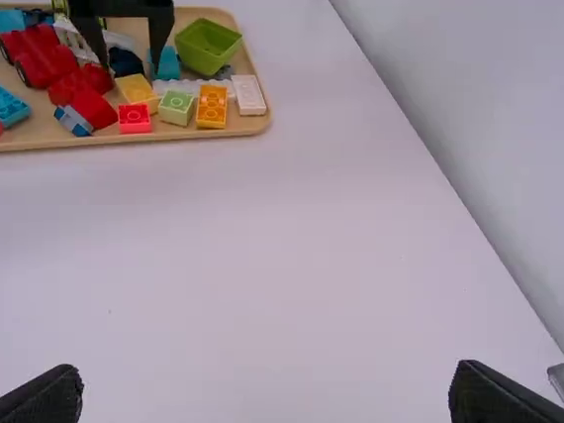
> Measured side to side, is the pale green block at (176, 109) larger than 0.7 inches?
yes
